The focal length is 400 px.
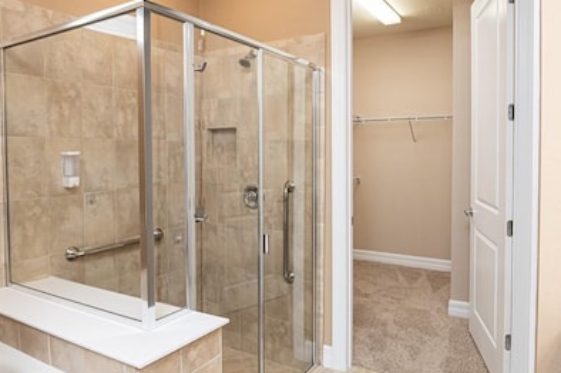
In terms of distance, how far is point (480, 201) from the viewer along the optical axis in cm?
250

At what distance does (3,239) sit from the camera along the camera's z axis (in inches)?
75.2

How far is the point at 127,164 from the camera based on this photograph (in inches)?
81.9

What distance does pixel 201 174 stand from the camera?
6.24 ft

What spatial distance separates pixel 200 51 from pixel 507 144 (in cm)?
160

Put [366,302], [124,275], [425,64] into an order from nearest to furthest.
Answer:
[124,275], [366,302], [425,64]

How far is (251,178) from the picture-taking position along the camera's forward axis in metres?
2.22

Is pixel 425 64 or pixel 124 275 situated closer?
pixel 124 275

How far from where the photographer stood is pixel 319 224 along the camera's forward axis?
8.12 ft

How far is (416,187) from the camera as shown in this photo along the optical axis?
4575 millimetres

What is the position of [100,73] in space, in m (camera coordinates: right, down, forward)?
(-0.96, -0.61, 2.10)

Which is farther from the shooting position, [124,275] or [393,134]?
[393,134]

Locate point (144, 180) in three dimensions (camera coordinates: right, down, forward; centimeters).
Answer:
(-50, -3, 146)

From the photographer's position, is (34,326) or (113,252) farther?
(113,252)

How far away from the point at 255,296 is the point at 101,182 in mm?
1050

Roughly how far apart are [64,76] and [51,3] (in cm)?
39

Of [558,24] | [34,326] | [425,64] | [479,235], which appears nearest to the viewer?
[558,24]

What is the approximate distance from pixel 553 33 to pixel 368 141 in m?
3.66

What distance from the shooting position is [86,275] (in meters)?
2.14

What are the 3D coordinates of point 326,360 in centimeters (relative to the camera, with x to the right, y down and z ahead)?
(28, 106, 252)

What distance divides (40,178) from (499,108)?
2414 mm

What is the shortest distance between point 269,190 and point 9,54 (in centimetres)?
144

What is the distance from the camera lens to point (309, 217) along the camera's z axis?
2.49 meters
